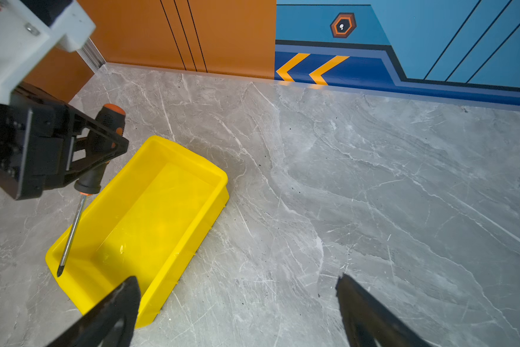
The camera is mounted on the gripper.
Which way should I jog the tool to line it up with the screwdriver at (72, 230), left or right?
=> left
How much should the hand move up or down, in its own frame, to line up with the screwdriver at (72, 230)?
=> down 8.4 cm
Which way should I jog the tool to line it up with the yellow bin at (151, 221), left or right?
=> left
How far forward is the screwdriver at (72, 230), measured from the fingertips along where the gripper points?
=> roughly 12.9 cm
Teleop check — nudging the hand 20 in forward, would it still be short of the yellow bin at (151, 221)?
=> no
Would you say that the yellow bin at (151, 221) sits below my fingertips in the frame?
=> no
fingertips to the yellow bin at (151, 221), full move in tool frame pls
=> left 15.8 cm, then down 15.7 cm, then forward 23.1 cm
